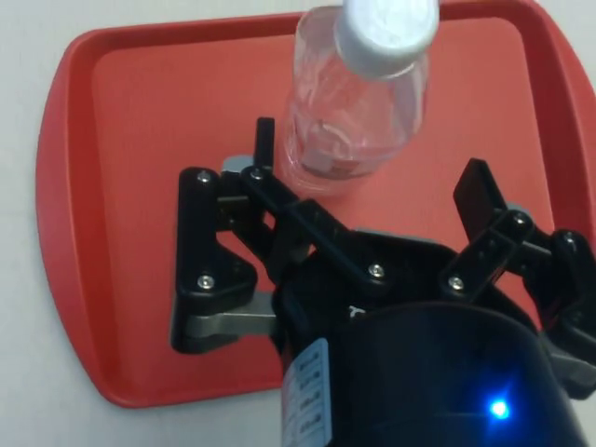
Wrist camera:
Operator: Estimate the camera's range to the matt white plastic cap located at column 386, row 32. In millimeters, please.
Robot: 200 mm
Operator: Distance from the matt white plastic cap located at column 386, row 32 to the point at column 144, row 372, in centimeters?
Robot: 28.6 cm
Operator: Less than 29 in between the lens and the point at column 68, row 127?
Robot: yes
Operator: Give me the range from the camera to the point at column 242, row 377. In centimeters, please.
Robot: 39.3 cm
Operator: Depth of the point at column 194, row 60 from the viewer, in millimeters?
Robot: 414 mm
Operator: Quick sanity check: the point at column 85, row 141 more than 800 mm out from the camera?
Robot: no
